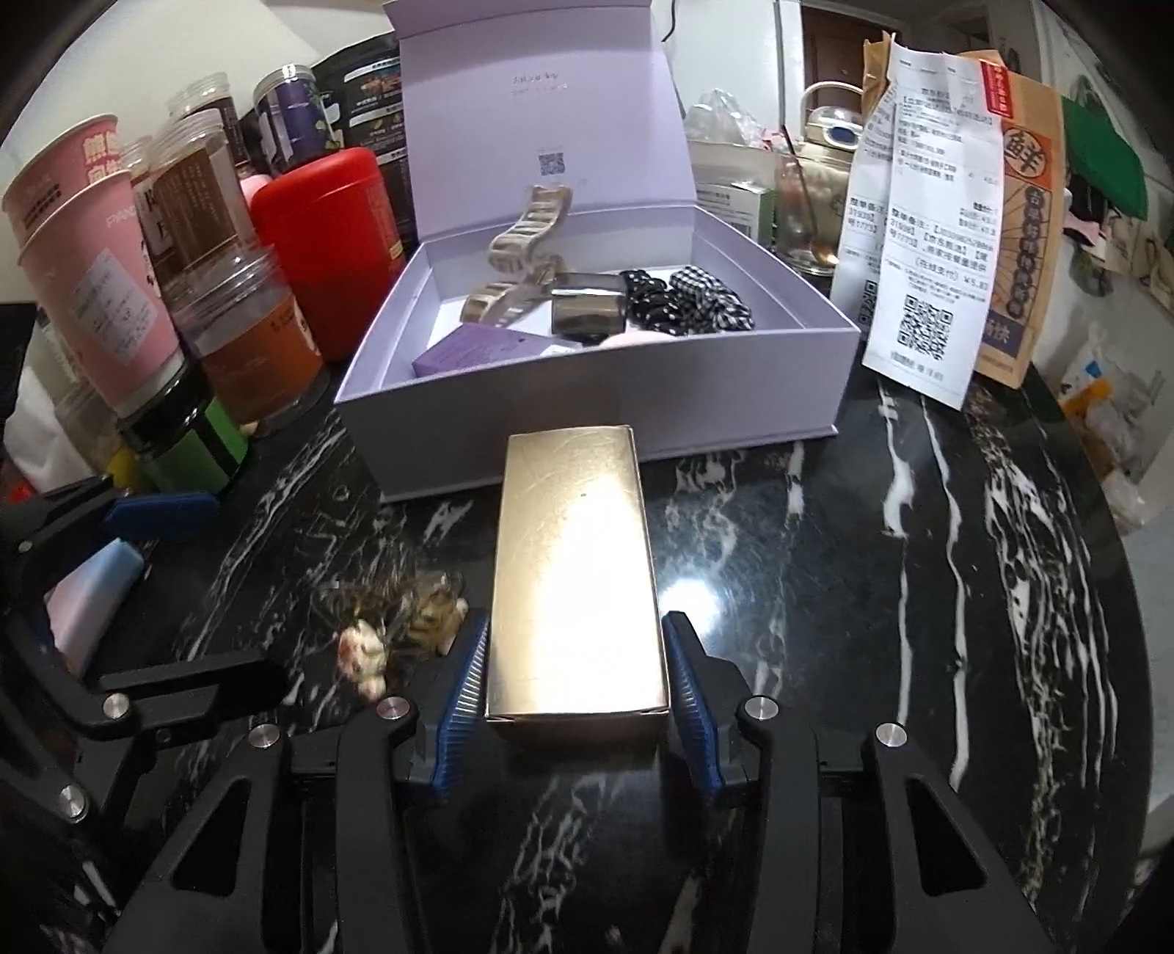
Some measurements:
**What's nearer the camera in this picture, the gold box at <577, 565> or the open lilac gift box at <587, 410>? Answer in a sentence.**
Of the gold box at <577, 565> and the open lilac gift box at <587, 410>, the one in front from the camera's view is the gold box.

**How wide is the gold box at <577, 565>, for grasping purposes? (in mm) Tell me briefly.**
Measured across, the gold box at <577, 565> comes to 44 mm.

